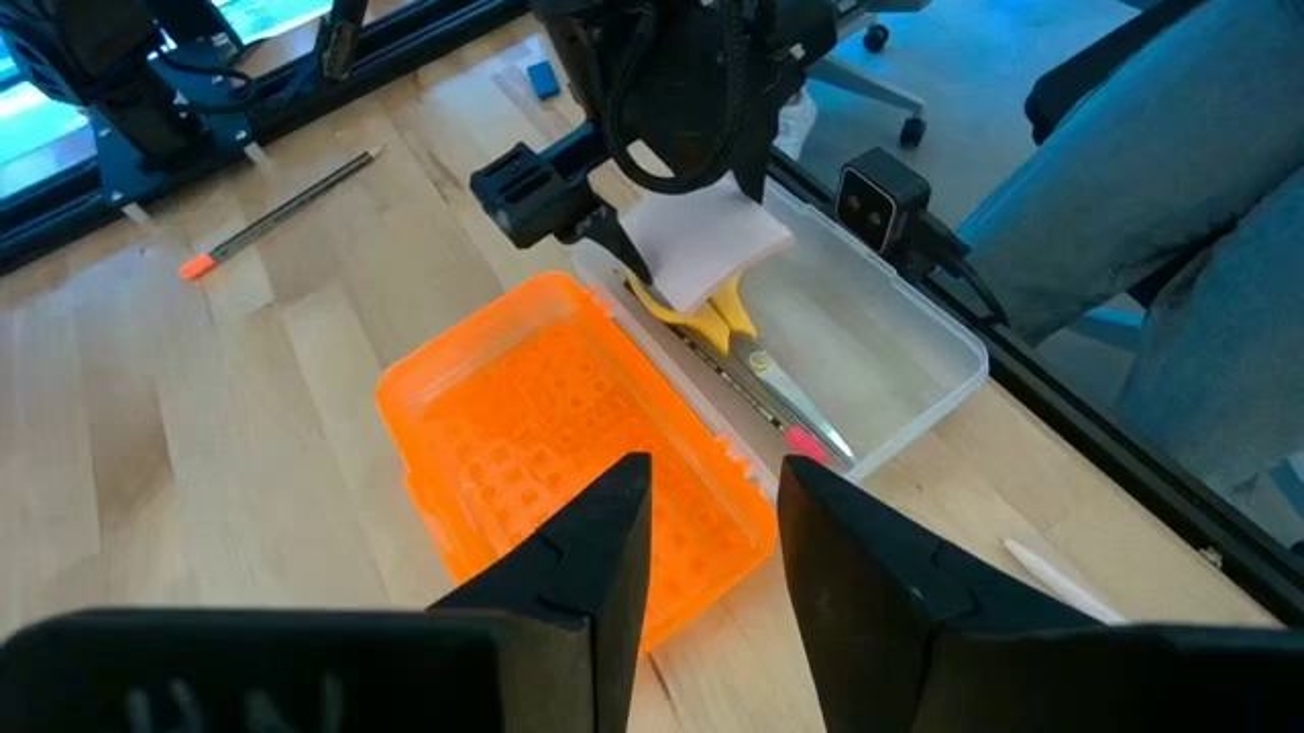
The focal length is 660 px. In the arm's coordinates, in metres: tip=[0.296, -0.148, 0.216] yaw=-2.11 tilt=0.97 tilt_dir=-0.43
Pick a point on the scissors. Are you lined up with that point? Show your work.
Scissors: at (744, 357)
Spot straight below the gripper: (762, 706)
Error right in the picture ≈ 0.006 m, after correcting for the viewing angle (in raw pixels, the point is left of the landing spot)
Error up in the picture ≈ 0.181 m
Picture right, in the arm's axes = (cos(yaw), sin(yaw)) = (cos(-2.11), sin(-2.11)) = (-0.513, -0.858)
Picture up, in the arm's axes = (-sin(yaw), cos(yaw)) = (0.858, -0.513)
Move = error right × picture right + error up × picture up = 0.006 × (-0.513, -0.858) + 0.181 × (0.858, -0.513) = (0.152, -0.098) m
New position = tip + move = (0.296, -0.148) + (0.152, -0.098) = (0.448, -0.246) m
Length of the move = √(0.152² + (-0.098)²) = 0.181 m
Lined up (within 0.02 m)? 0.181 ≥ 0.02, so no
